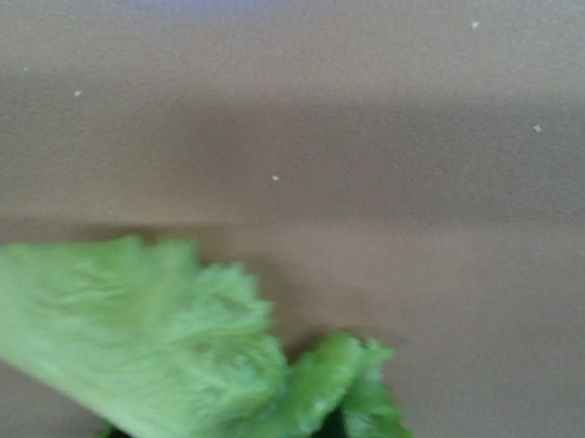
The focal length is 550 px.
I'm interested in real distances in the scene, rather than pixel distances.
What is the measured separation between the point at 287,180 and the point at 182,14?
44 millimetres

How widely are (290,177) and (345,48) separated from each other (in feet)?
0.11

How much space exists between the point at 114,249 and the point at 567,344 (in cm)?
12.5

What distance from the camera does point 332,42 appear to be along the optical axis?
0.402 ft

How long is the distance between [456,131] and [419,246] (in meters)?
0.03

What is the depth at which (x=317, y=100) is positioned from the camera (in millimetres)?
127

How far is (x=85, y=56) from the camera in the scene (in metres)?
0.12

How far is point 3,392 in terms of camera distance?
149 millimetres

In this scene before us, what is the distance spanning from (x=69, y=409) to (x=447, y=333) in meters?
0.11

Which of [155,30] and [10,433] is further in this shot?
[10,433]

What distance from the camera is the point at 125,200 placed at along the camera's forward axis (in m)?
0.13

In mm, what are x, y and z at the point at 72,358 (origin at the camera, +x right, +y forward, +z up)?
(-45, 110, -29)

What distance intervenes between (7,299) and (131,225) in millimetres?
34

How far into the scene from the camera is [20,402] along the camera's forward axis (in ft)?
0.49

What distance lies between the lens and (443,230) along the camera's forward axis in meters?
0.14

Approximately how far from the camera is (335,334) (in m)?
0.14

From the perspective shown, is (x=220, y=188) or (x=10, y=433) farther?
(x=10, y=433)

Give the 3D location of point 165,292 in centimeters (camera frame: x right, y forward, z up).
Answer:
(-2.9, 12.3, -1.7)

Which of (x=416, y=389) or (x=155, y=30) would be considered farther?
(x=416, y=389)

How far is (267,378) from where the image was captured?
0.419ft

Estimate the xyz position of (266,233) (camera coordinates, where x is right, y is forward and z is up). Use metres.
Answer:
(-0.007, 0.137, -0.004)
